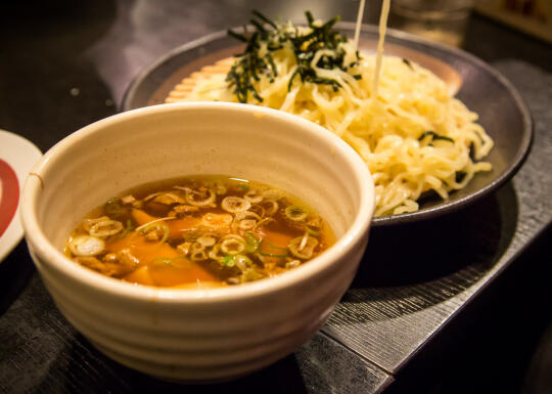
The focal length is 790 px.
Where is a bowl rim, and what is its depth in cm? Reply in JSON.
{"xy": [195, 295], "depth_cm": 27.1}
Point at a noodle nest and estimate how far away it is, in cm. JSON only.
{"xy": [371, 126], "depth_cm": 48.8}
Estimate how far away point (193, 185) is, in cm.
36.7
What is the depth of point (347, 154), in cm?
32.0
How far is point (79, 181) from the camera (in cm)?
33.2
